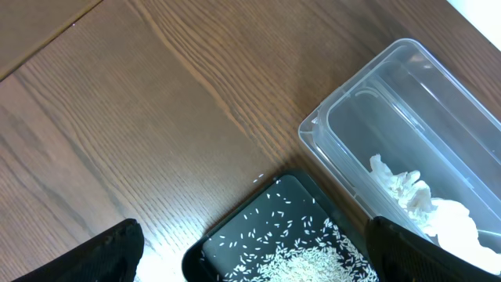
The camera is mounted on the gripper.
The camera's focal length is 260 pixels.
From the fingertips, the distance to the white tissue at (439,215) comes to 31 centimetres.
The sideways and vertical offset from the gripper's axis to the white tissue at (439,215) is 22 centimetres right and 14 centimetres down.
